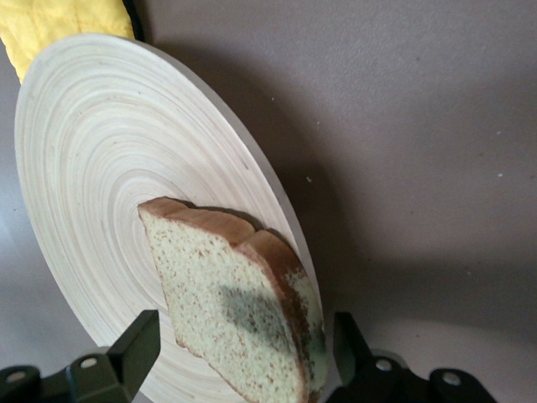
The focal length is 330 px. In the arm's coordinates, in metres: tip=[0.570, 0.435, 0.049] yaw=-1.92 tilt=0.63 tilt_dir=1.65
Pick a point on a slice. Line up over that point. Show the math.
Slice: pixel (243, 311)
Where the gripper would land: (249, 321)
Offset right in the image ≈ -0.002 m
Offset up in the image ≈ 0.006 m
Image right, in the arm's axes = (cos(yaw), sin(yaw)) = (cos(-1.92), sin(-1.92)) = (-0.342, -0.940)
Image up, in the arm's axes = (-sin(yaw), cos(yaw)) = (0.940, -0.342)
Move = offset right × image right + offset up × image up = -0.002 × (-0.342, -0.940) + 0.006 × (0.940, -0.342) = (0.006, 0.000) m
Goal = tip + move = (0.570, 0.435) + (0.006, 0.000) = (0.576, 0.435) m
Distance to move = √(0.006² + 0.000²) = 0.006 m
Lined up before moving (within 0.02 m)? 0.006 < 0.02, so yes
